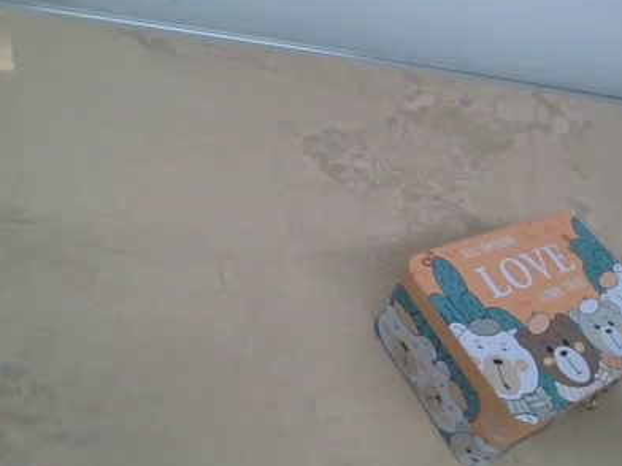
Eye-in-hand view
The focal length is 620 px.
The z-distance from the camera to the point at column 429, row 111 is 648 millimeters.
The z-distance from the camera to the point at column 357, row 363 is 418 millimeters.
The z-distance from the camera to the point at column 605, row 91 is 884 millimeters.
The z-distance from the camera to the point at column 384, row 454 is 378 millimeters.
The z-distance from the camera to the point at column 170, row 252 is 442 millimeters.
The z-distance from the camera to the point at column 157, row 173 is 490 millimeters.
